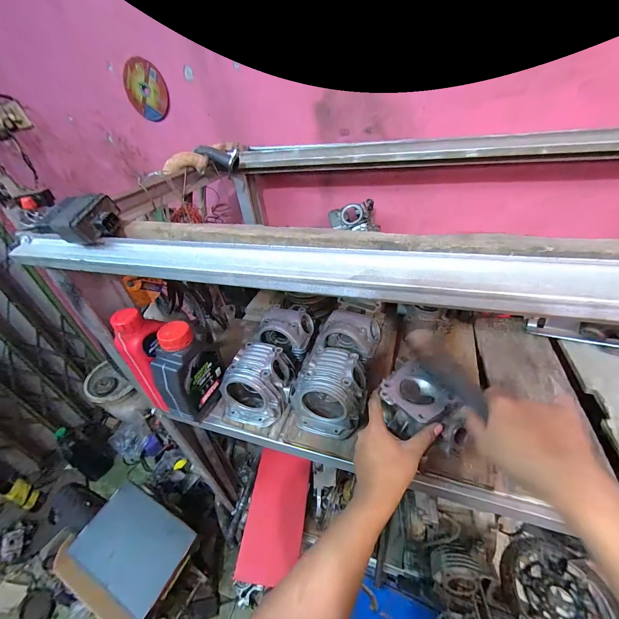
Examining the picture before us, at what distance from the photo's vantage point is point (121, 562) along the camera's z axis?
3.250ft

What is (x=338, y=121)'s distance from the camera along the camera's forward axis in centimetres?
72.4

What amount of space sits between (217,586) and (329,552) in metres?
1.229

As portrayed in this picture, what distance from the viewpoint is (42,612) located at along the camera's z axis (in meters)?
1.122

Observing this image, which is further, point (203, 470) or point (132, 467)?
point (132, 467)

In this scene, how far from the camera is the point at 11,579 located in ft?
4.130

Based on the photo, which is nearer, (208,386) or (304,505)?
(208,386)

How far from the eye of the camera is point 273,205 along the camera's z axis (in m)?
0.934

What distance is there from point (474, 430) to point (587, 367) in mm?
444

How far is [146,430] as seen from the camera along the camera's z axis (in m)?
1.764

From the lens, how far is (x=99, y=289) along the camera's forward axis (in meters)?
0.496

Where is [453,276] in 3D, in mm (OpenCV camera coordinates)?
(114, -26, 229)

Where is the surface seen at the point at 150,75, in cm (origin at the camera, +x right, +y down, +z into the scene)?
(-42.4, -62.5, 77.1)

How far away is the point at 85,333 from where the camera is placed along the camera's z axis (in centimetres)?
170.9

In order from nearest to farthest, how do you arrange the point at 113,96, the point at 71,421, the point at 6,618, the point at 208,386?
the point at 208,386
the point at 113,96
the point at 6,618
the point at 71,421

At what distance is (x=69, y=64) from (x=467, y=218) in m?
1.140

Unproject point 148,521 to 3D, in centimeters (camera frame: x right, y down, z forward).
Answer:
(-60.6, 79.8, 108.6)

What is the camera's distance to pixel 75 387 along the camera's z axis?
174.6cm

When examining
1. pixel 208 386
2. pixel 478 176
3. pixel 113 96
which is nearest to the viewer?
pixel 208 386

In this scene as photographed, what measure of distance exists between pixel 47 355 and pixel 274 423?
5.463 ft

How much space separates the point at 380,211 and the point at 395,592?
3.388 feet

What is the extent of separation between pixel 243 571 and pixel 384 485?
2.359ft
